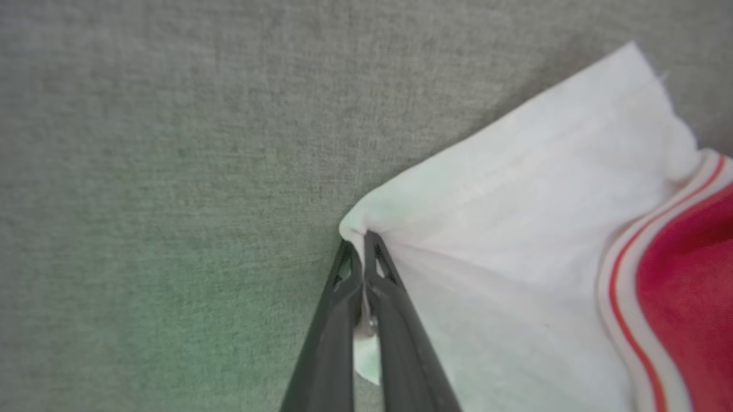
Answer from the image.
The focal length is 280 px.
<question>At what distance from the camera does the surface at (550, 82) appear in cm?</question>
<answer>roughly 8.7 centimeters</answer>
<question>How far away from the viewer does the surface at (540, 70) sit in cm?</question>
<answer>roughly 8.5 centimeters</answer>
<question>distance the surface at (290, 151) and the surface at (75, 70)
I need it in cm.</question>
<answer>roughly 5.8 centimeters</answer>
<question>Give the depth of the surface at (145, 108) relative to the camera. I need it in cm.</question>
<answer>roughly 7.3 centimeters</answer>
